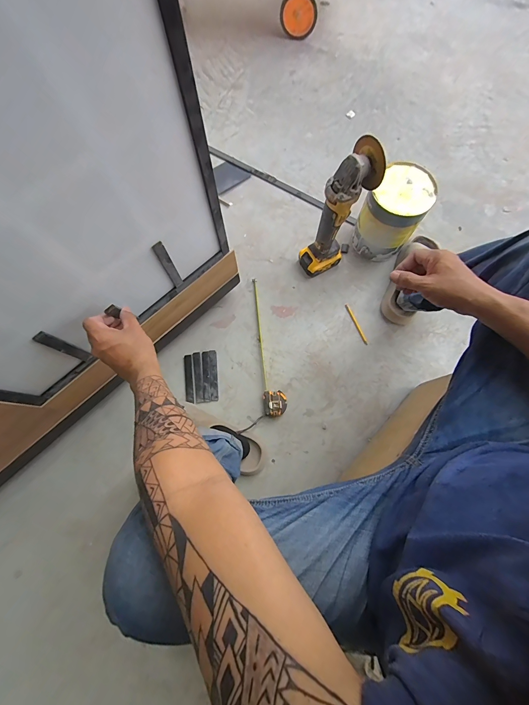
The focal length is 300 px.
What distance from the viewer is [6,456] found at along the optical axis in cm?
65.6

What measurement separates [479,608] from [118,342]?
19.79 inches

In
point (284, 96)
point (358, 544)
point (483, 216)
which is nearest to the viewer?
point (358, 544)

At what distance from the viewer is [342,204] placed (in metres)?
0.666

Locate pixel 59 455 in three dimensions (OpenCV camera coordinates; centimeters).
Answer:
(-53.0, 26.7, 77.4)

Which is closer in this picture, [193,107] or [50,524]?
[193,107]

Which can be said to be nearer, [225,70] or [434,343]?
[434,343]

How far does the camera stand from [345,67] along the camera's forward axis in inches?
44.65

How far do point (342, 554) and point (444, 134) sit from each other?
1337mm

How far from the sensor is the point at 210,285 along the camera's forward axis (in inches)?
31.43

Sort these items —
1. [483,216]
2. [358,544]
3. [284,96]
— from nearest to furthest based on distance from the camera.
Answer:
[358,544]
[483,216]
[284,96]

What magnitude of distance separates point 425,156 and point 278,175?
0.514 meters

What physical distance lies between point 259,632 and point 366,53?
1647mm

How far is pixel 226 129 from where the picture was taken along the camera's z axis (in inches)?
42.68

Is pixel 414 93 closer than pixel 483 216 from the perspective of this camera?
No

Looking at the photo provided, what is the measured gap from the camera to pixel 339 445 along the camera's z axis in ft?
2.588

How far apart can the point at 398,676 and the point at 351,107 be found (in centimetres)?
143.5

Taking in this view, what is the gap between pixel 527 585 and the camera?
0.196 meters

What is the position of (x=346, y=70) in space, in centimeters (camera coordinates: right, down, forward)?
(30.9, -106.7, 113.6)

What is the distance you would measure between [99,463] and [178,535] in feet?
2.190

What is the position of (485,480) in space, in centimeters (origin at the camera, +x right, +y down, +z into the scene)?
(22.9, 13.3, 31.0)

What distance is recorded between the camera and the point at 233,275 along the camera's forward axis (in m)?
0.810

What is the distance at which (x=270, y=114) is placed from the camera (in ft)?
3.509
